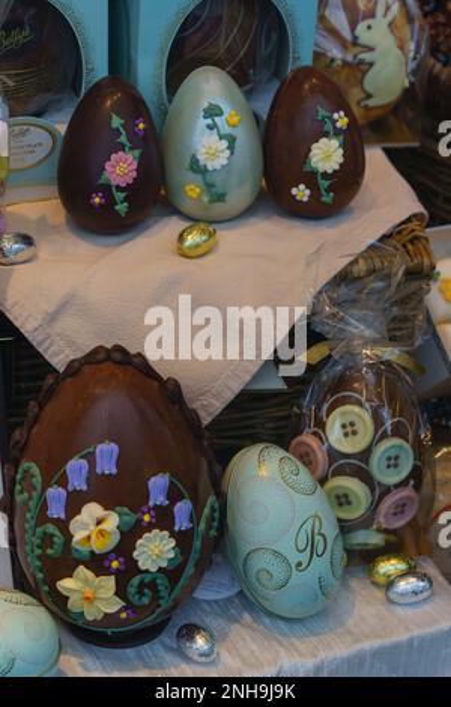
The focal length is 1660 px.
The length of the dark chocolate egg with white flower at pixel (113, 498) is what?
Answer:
~21 centimetres
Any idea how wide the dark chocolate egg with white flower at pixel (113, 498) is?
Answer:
~14 centimetres
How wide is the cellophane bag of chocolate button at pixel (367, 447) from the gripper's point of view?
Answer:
~11 centimetres
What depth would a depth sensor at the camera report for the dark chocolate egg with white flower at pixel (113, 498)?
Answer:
~117 centimetres
